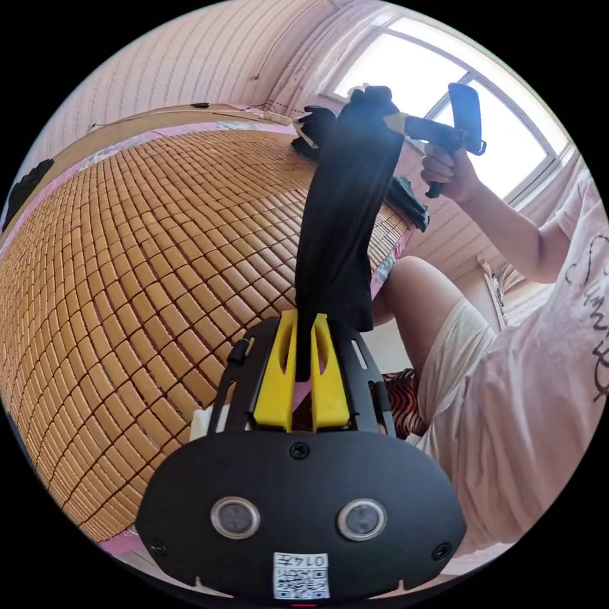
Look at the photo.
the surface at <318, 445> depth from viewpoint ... 1.8 inches
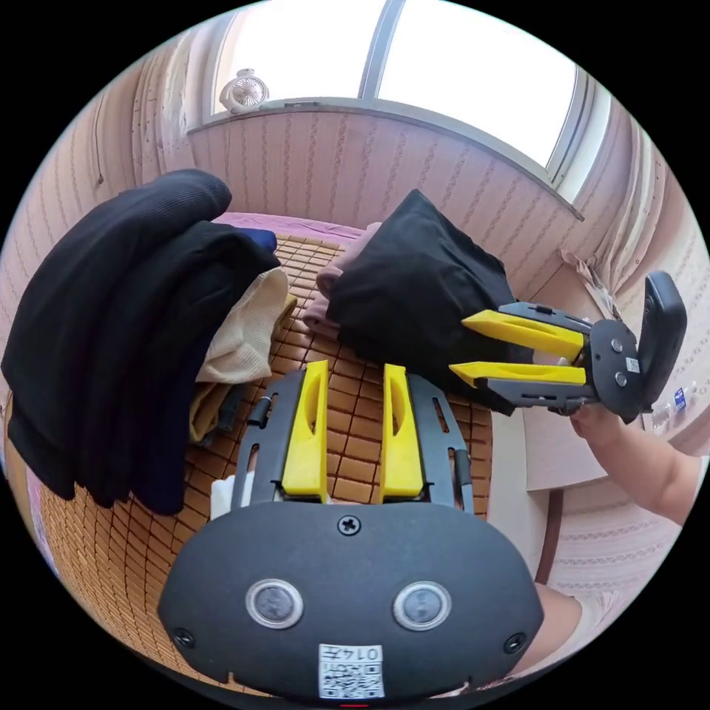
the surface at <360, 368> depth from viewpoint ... 10.2 inches
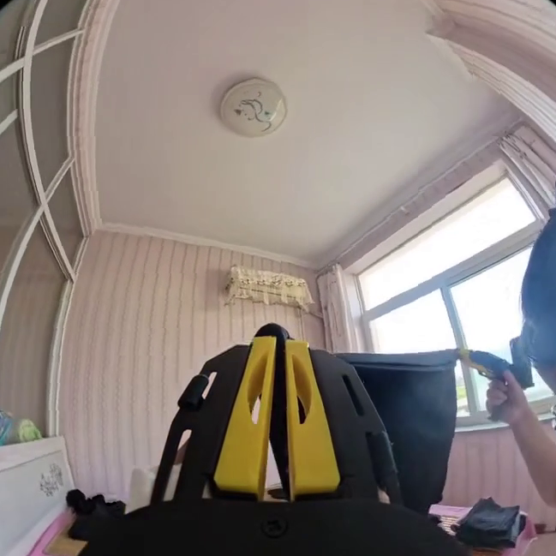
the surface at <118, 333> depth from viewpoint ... 76.3 inches
